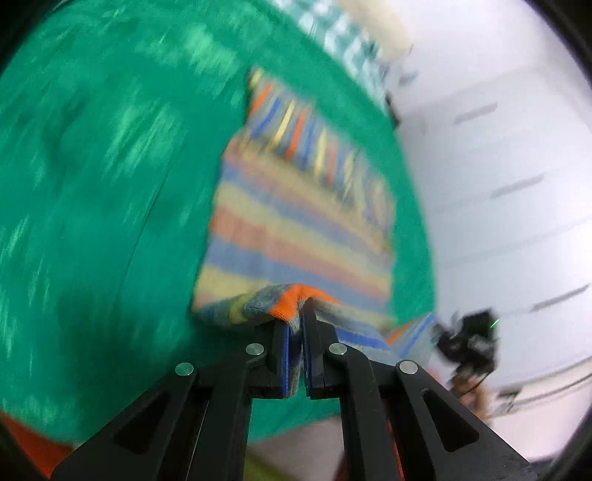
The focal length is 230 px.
Prompt: Point column 169, row 309 is how far from the camera?
Response: The picture puts point column 169, row 309 at a depth of 139 millimetres.

Prompt: What's the camera depth reading for point column 462, row 284?
Response: Point column 462, row 284 lies at roughly 1104 millimetres from the camera.

Prompt: Point column 406, row 130: less than 1200 millimetres from camera? True or false?
Response: False.

